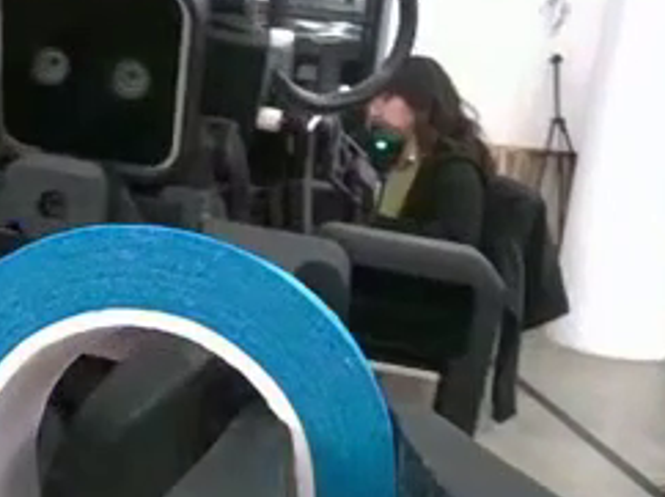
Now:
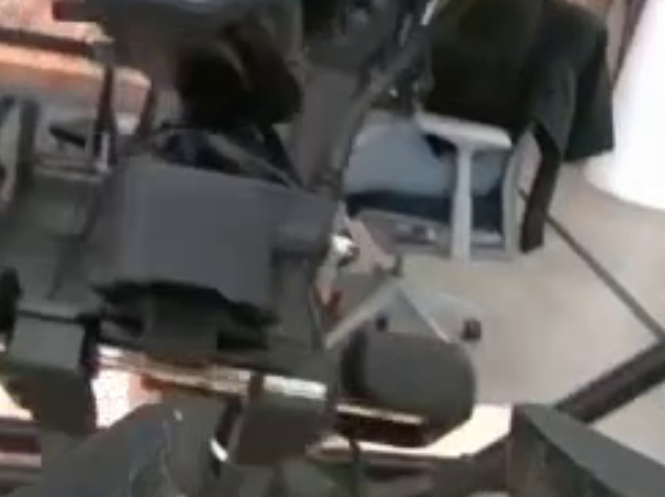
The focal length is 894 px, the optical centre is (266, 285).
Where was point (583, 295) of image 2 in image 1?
[567, 454]
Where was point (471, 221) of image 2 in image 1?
hidden
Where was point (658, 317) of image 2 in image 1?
[643, 470]
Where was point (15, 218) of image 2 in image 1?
out of view
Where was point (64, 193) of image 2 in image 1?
hidden
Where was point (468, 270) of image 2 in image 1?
hidden
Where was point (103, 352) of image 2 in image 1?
out of view
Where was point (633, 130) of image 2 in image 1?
[586, 288]
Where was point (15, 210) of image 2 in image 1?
out of view
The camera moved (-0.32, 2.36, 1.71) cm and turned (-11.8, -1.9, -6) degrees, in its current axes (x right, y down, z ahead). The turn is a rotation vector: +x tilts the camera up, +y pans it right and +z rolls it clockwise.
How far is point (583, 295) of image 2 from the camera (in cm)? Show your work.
Match in image 1: (567, 454)
Lens distortion: small
Corrected for the turn = (567, 454) rotated by (11.8, 1.9, 6) degrees = (584, 301)
Disparity in y = 301 − 295 = 6 px, too small to triangulate
Depth by eye ≈ 345.4 cm
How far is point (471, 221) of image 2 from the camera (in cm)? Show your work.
Match in image 1: hidden, so can't triangulate
Depth by eye ≈ 244.2 cm
